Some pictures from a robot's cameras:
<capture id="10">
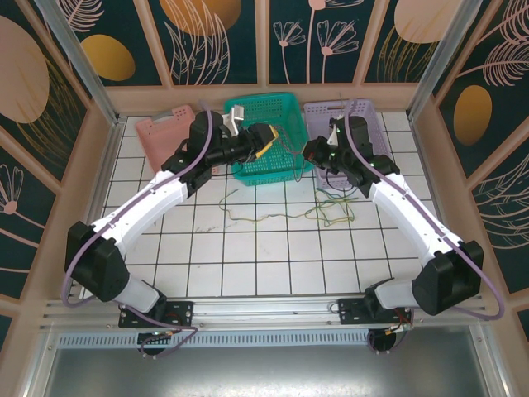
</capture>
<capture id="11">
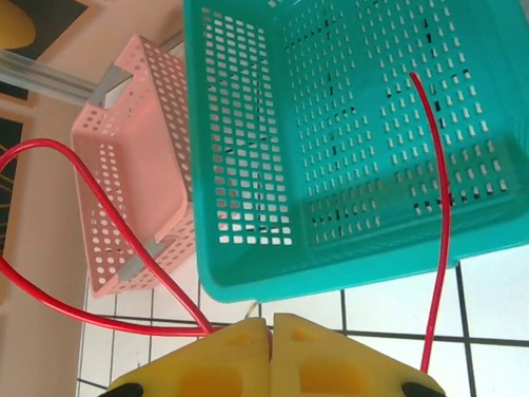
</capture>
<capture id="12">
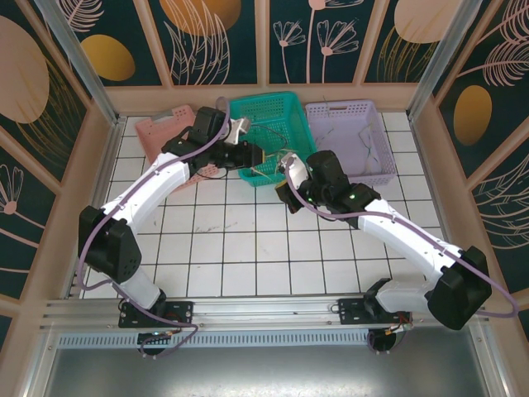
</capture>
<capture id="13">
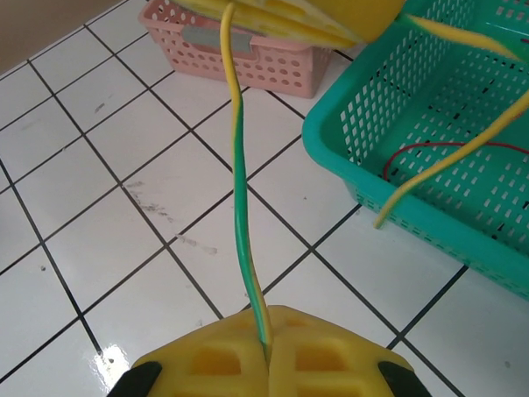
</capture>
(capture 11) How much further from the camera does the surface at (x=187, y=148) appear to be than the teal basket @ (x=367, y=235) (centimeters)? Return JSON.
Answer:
{"estimate_cm": 10.7}
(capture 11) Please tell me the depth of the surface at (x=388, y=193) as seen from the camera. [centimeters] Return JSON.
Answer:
{"estimate_cm": 34.9}
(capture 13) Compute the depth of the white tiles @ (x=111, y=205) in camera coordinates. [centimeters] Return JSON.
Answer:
{"estimate_cm": 37.0}
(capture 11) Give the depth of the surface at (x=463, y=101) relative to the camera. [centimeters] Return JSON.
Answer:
{"estimate_cm": 31.6}
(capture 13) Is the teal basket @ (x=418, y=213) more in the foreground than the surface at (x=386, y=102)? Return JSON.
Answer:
{"estimate": true}
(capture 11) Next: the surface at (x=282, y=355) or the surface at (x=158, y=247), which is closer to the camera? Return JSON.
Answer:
{"estimate": "surface at (x=282, y=355)"}
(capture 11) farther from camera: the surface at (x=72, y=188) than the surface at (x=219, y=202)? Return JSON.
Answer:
{"estimate": true}
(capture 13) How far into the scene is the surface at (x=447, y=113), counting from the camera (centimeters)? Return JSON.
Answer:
{"estimate_cm": 36.0}
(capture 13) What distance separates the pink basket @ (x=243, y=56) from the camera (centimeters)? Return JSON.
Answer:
{"estimate_cm": 36.3}
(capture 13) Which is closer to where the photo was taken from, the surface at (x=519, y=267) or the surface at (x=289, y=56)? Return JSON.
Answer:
{"estimate": "surface at (x=519, y=267)"}
